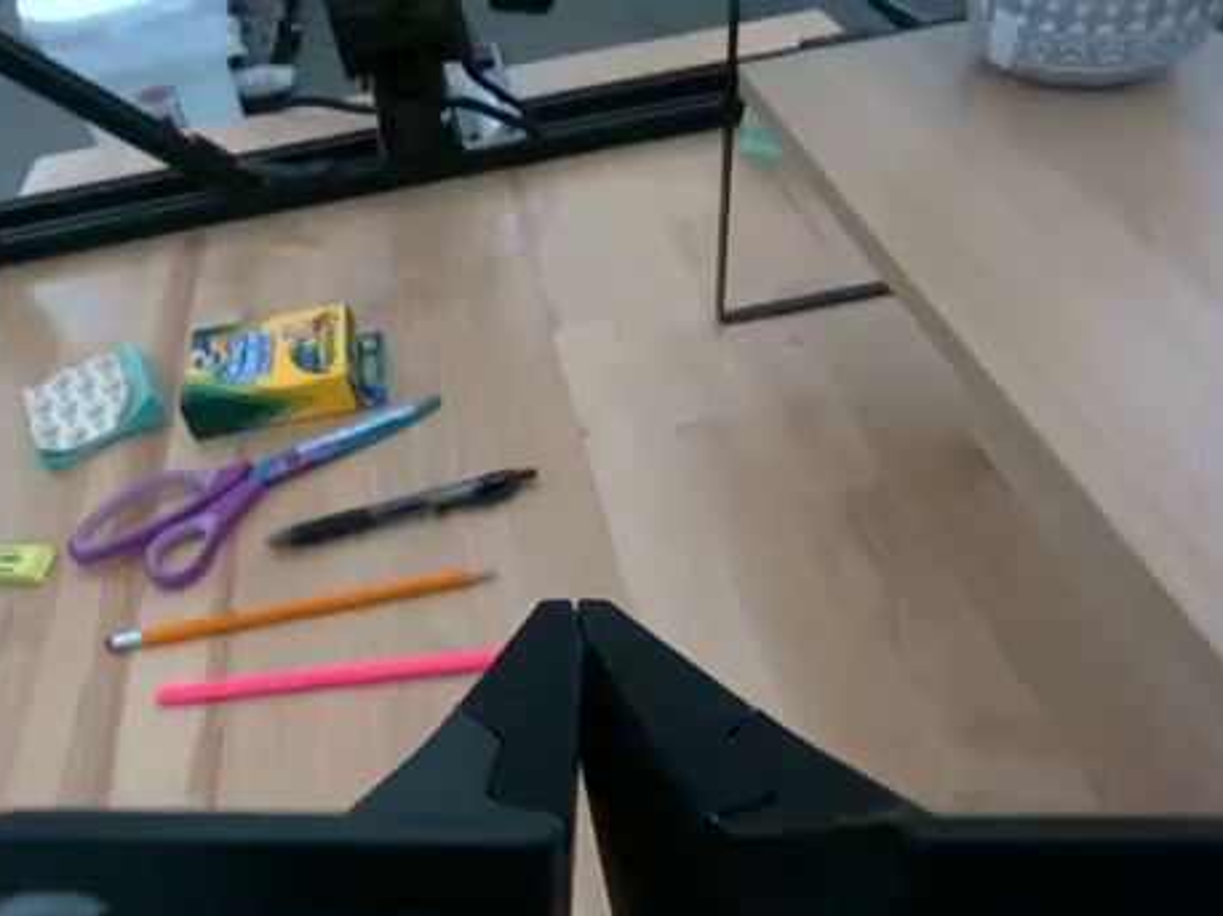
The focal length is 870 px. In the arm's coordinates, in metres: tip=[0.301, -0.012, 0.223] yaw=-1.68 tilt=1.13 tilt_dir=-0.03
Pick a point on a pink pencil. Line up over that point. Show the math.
Pink pencil: pixel (329, 679)
Spot straight below the gripper: below the picture
Gap right in the picture ≈ -0.117 m
Gap up in the picture ≈ 0.137 m
Picture right, in the arm's axes = (cos(yaw), sin(yaw)) = (cos(-1.68), sin(-1.68)) = (-0.109, -0.994)
Picture up, in the arm's axes = (-sin(yaw), cos(yaw)) = (0.994, -0.109)
Move = gap right × picture right + gap up × picture up = -0.117 × (-0.109, -0.994) + 0.137 × (0.994, -0.109) = (0.149, 0.101) m
New position = tip + move = (0.301, -0.012) + (0.149, 0.101) = (0.450, 0.089) m
Length of the move = √(0.149² + 0.101²) = 0.180 m
Lined up already (within 0.02 m)? 0.180 ≥ 0.02, so no
